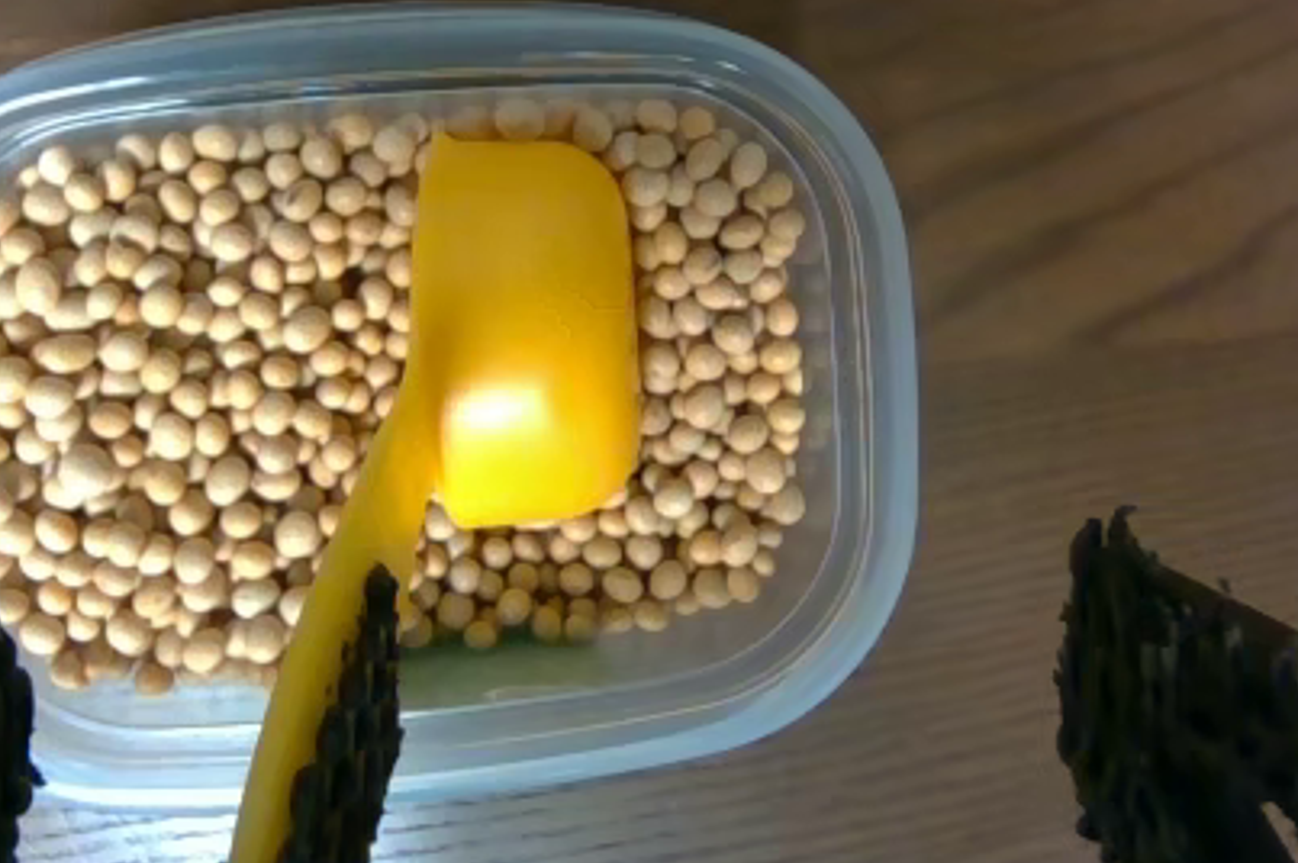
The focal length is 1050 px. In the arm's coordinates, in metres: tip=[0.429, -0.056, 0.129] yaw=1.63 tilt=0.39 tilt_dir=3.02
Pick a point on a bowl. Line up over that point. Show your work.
Bowl: pixel (533, 716)
Spot straight below the gripper: (483, 508)
Gap right in the picture ≈ 0.008 m
Gap up in the picture ≈ -0.036 m
Picture right, in the arm's axes = (cos(yaw), sin(yaw)) = (cos(1.63), sin(1.63)) = (-0.059, 0.998)
Picture up, in the arm's axes = (-sin(yaw), cos(yaw)) = (-0.998, -0.059)
Move = gap right · picture right + gap up · picture up = 0.008 · (-0.059, 0.998) + (-0.036) · (-0.998, -0.059) = (0.035, 0.010) m
Goal = tip + move = (0.429, -0.056) + (0.035, 0.010) = (0.464, -0.046) m
Length of the move = √(0.035² + 0.010²) = 0.036 m
Lined up before the move (within 0.02 m)? 0.036 ≥ 0.02, so no
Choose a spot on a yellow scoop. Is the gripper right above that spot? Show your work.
Yellow scoop: pixel (510, 423)
Spot straight below the gripper: (483, 508)
Gap right in the picture ≈ 0.003 m
Gap up in the picture ≈ 0.014 m
Picture right, in the arm's axes = (cos(yaw), sin(yaw)) = (cos(1.63), sin(1.63)) = (-0.059, 0.998)
Picture up, in the arm's axes = (-sin(yaw), cos(yaw)) = (-0.998, -0.059)
Move = gap right · picture right + gap up · picture up = 0.003 · (-0.059, 0.998) + 0.014 · (-0.998, -0.059) = (-0.014, 0.002) m
Goal = tip + move = (0.429, -0.056) + (-0.014, 0.002) = (0.415, -0.054) m
Length of the move = √((-0.014)² + 0.002²) = 0.014 m
Lined up (within 0.02 m)? 0.014 < 0.02, so yes
